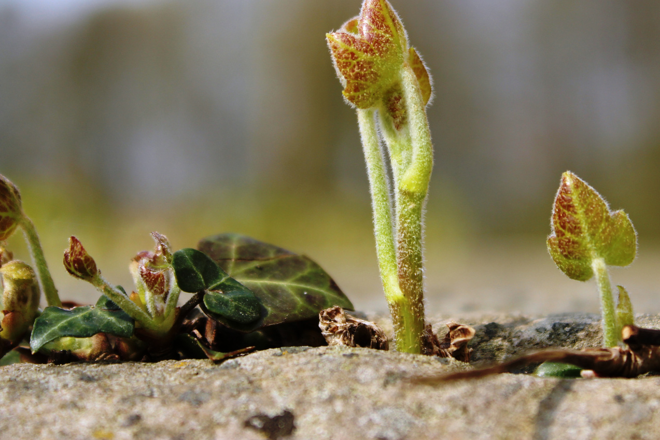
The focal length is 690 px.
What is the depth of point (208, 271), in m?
0.074
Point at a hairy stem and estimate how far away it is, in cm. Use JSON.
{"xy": [380, 204], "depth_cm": 7.4}
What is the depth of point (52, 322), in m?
0.070
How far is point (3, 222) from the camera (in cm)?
7.9
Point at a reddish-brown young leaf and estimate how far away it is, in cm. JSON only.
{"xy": [587, 230], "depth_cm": 6.5}
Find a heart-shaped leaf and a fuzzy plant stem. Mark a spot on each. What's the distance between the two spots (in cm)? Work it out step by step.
Heart-shaped leaf: pixel (276, 277), depth ≈ 8.2 cm
Fuzzy plant stem: pixel (412, 213), depth ≈ 7.1 cm
Difference in the image plane ≈ 1.8 cm
Depth difference = 8.2 − 7.1 = 1.1 cm
Distance = √(difference in the image plane² + depth difference²) = √(1.8² + 1.1²) = 2.1 cm
